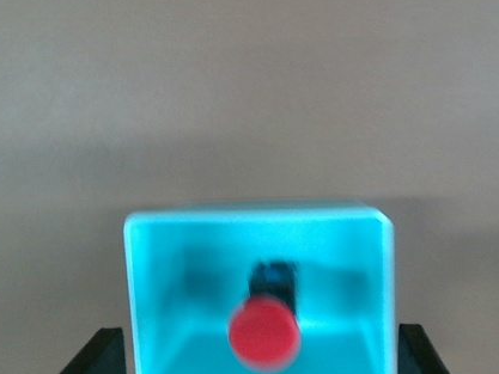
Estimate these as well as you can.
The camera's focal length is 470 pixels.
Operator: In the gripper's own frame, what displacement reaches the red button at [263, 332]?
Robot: left by 0.005 m, down by 0.035 m, forward by 0.077 m
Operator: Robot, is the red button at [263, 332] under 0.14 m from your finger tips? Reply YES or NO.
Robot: YES
